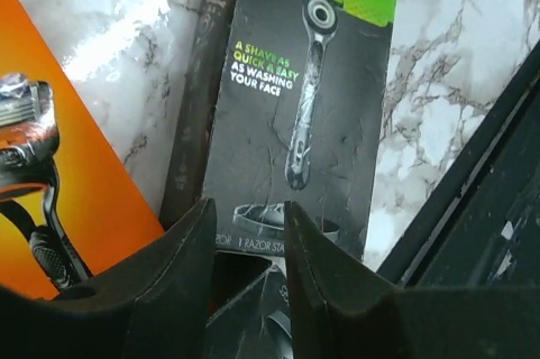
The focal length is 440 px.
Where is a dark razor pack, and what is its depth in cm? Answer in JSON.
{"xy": [281, 118], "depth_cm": 21.1}
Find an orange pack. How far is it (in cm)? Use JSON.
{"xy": [24, 202], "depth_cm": 18.3}
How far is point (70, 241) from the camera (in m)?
0.190
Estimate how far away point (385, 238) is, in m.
0.310
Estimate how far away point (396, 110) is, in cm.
32.1
